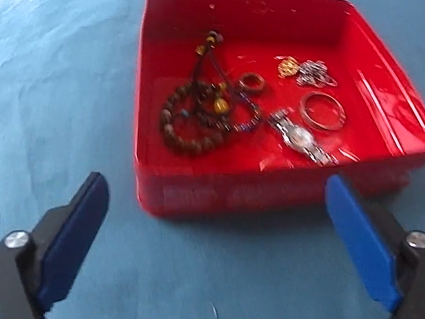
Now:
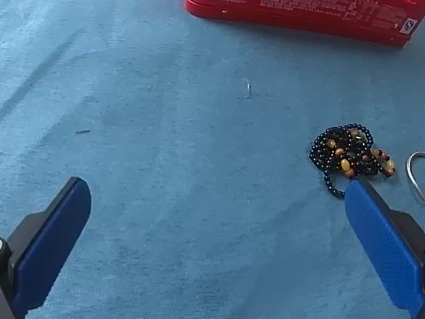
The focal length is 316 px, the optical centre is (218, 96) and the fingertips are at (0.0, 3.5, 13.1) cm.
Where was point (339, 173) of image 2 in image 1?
out of view
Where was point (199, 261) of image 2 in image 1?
out of view
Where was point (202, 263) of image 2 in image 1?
out of view
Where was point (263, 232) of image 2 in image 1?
out of view
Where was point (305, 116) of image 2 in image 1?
out of view
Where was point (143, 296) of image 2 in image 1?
out of view
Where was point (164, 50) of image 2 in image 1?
[121, 278]
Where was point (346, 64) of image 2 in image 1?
[326, 248]
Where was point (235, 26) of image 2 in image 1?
[199, 225]
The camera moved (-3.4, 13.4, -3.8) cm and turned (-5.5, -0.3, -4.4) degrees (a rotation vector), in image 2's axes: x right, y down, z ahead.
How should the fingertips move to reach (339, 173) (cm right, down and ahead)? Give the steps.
In image 1: out of view, so can't triangulate
Depth ≈ 19.8 cm
Right of the camera ≈ 8.2 cm
Down from the camera ≈ 5.2 cm
From the fingertips = (right, down, depth) - fingertips = (8.2, 5.2, 19.8) - (0.0, 3.5, 13.1) = (8.2, 1.7, 6.7) cm
Would closing now pinch that exact spot? no
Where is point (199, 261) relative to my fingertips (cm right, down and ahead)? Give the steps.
In image 1: out of view, so can't triangulate
Depth ≈ 15.1 cm
Right of the camera ≈ -1.0 cm
Down from the camera ≈ 8.7 cm
From the fingertips = (right, down, depth) - fingertips = (-1.0, 8.7, 15.1) - (0.0, 3.5, 13.1) = (-1.0, 5.2, 2.0) cm
Would closing now pinch that exact spot? no
